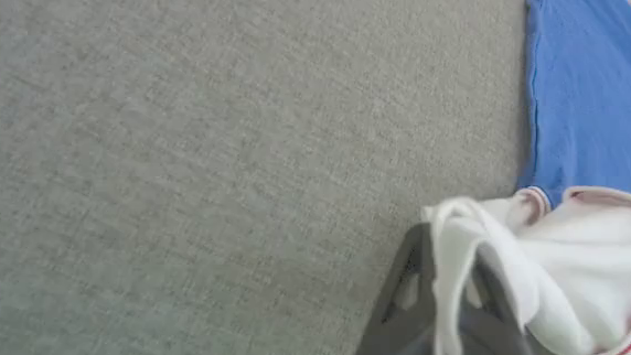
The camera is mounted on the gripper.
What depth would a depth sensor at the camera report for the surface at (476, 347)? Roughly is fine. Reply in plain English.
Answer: From where the picture was taken, the surface at (476, 347) is about 7 cm away.
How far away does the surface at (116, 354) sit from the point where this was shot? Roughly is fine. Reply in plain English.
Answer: The distance between the lens and the surface at (116, 354) is 14 cm.
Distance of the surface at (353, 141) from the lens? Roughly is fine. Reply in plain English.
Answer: The estimated depth of the surface at (353, 141) from the camera is 19 cm.
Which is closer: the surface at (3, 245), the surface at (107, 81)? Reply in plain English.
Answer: In the comparison between the surface at (3, 245) and the surface at (107, 81), the closer to the camera is the surface at (3, 245).
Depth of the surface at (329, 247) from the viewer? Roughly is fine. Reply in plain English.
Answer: The camera sees the surface at (329, 247) at a depth of 17 cm.
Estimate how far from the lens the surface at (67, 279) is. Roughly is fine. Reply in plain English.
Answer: The estimated depth of the surface at (67, 279) from the camera is 14 cm.
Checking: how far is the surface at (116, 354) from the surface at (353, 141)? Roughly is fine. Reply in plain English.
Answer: Going straight from the surface at (116, 354) to the surface at (353, 141) covers 10 cm.
